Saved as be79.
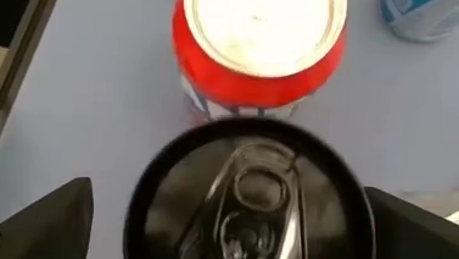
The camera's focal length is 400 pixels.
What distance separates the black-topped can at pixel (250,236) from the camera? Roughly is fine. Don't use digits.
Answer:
nine centimetres
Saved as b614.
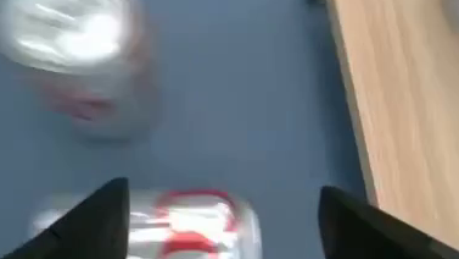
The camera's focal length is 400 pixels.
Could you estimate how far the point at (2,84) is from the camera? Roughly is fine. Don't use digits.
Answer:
twenty-seven centimetres
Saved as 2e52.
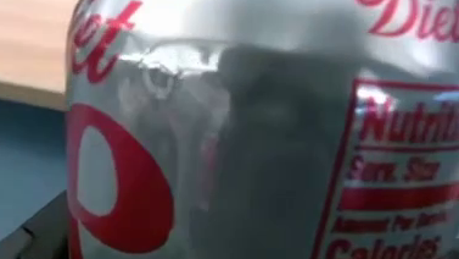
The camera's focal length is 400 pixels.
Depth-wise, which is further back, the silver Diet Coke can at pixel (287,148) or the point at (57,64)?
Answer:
the point at (57,64)
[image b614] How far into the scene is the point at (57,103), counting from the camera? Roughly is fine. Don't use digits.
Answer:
eighteen centimetres
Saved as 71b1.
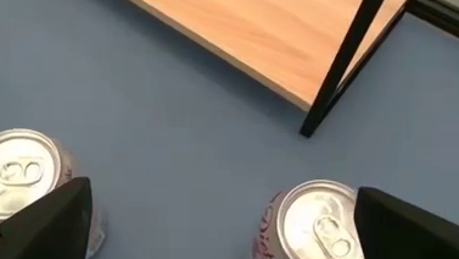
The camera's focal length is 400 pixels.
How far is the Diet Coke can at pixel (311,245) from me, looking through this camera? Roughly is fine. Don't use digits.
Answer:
twenty-one centimetres
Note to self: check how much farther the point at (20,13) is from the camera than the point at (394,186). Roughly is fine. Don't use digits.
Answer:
seven centimetres
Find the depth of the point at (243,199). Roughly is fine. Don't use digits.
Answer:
thirty-four centimetres
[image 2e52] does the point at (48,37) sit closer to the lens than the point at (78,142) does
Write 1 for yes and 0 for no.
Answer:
0
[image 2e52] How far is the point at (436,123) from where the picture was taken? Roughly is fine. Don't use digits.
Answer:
five centimetres
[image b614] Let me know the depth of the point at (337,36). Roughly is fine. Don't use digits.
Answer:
twenty-seven centimetres
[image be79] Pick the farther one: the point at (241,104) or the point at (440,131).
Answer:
the point at (440,131)
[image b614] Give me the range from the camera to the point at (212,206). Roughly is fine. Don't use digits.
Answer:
twenty-one centimetres
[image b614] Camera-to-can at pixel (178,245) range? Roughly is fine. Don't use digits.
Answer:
twenty centimetres
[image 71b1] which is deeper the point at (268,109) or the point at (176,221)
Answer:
the point at (268,109)
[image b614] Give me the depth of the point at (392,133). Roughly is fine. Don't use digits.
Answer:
twenty-five centimetres
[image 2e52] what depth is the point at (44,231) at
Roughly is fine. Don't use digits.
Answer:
seven centimetres
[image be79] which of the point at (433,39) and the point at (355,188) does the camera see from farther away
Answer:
the point at (433,39)
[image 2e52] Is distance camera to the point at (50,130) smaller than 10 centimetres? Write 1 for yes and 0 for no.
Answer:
0
